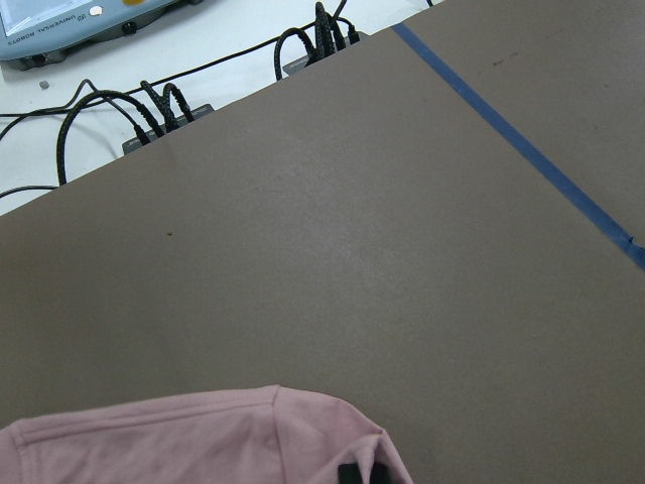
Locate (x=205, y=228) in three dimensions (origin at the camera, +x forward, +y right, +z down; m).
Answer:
(0.285, -0.073, -0.007)

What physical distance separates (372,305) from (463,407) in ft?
0.218

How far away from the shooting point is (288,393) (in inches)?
9.03

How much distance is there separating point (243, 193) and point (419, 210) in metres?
0.110

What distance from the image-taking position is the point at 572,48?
32.7cm

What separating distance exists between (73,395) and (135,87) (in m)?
0.372

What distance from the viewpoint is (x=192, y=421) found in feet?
0.749

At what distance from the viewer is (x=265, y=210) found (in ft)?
0.942

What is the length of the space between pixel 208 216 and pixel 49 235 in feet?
0.336

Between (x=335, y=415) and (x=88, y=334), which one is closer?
(x=335, y=415)

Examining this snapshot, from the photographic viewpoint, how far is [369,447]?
7.40 inches

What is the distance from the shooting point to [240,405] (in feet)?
0.753

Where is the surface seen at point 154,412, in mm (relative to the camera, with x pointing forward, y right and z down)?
(232, -84, 86)

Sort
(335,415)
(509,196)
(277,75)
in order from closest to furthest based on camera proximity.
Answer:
(335,415), (509,196), (277,75)

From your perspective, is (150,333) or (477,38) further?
(477,38)

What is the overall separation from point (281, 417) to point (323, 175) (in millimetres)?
146

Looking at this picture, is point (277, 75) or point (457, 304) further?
point (277, 75)

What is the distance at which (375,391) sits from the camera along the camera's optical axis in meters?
0.227

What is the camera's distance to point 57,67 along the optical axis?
54.5 cm

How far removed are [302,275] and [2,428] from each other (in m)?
0.173

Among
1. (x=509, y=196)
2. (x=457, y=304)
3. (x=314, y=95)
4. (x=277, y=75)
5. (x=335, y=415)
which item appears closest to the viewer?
(x=335, y=415)

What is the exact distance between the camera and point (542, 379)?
0.221m

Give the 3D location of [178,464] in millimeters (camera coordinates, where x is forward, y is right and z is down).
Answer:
(219, -68, 106)
